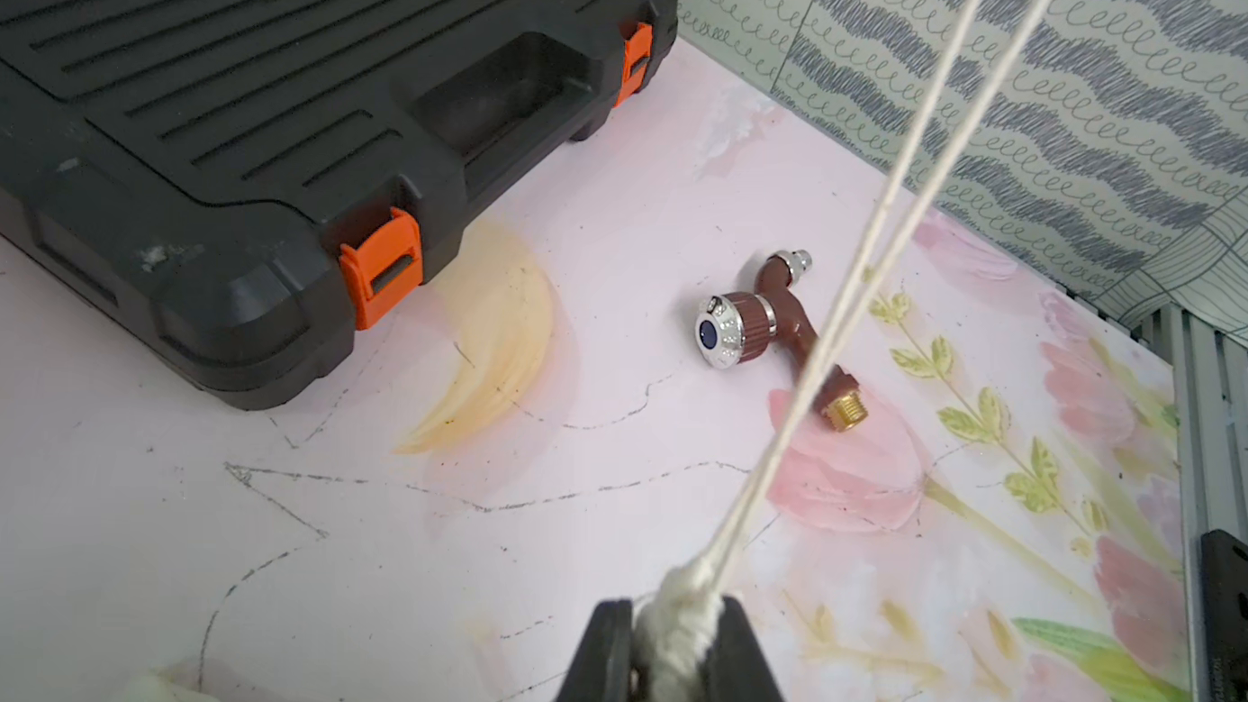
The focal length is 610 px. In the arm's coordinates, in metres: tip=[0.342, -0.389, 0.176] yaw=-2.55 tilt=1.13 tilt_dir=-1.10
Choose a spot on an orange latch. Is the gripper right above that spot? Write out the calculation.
Orange latch: at (385, 266)
Spot straight below the gripper: (666, 634)
Gap right in the picture ~ -0.094 m
Gap up in the picture ~ 0.150 m
Picture right, in the arm's axes = (cos(yaw), sin(yaw)) = (cos(-2.55), sin(-2.55)) = (-0.830, -0.558)
Picture up, in the arm's axes = (-sin(yaw), cos(yaw)) = (0.558, -0.830)
Move = gap right * picture right + gap up * picture up = -0.094 * (-0.830, -0.558) + 0.150 * (0.558, -0.830) = (0.162, -0.072) m
New position = tip + move = (0.342, -0.389) + (0.162, -0.072) = (0.504, -0.461) m
Distance to move = sqrt(0.162**2 + (-0.072)**2) = 0.177 m
Lined up (within 0.02 m)? 0.177 >= 0.02, so no
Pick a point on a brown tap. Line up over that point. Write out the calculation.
Brown tap: at (758, 318)
Spot straight below the gripper: (666, 634)
Gap right in the picture ~ 0.090 m
Gap up in the picture ~ 0.172 m
Picture right, in the arm's axes = (cos(yaw), sin(yaw)) = (cos(-2.55), sin(-2.55)) = (-0.830, -0.558)
Picture up, in the arm's axes = (-sin(yaw), cos(yaw)) = (0.558, -0.830)
Move = gap right * picture right + gap up * picture up = 0.090 * (-0.830, -0.558) + 0.172 * (0.558, -0.830) = (0.021, -0.193) m
New position = tip + move = (0.342, -0.389) + (0.021, -0.193) = (0.363, -0.582) m
Distance to move = sqrt(0.021**2 + (-0.193)**2) = 0.194 m
Lined up before the move (within 0.02 m)? 0.194 >= 0.02, so no
